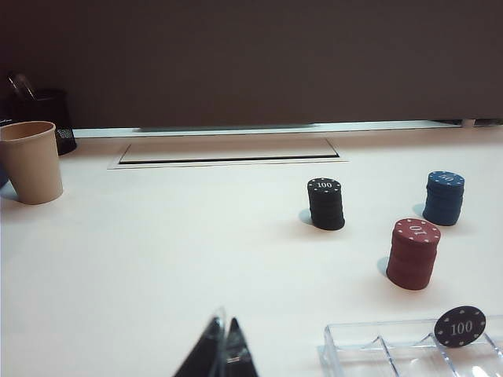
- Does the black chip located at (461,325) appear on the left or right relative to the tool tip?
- right
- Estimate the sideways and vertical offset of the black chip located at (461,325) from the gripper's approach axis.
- 6.2in to the right / 5.4in down
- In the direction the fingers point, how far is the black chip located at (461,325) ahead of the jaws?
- approx. 4.7in
